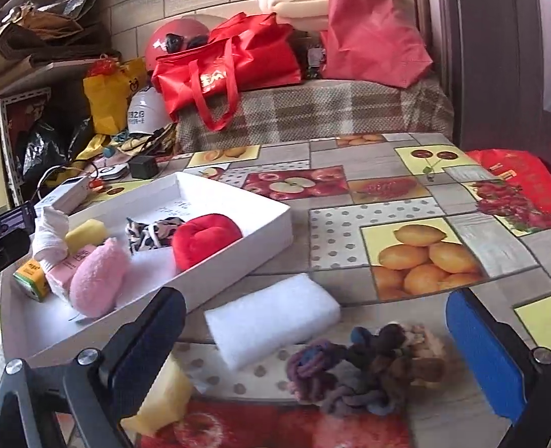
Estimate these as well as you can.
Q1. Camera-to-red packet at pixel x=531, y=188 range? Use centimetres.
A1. about 49.7 cm

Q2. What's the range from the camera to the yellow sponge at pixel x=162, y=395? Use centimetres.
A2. about 15.3 cm

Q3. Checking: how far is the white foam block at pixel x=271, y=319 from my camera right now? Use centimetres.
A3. about 20.9 cm

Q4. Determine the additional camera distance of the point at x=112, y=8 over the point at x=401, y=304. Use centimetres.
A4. about 73.4 cm

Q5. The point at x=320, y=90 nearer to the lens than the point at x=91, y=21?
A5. yes

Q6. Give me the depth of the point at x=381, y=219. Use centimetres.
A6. about 34.1 cm

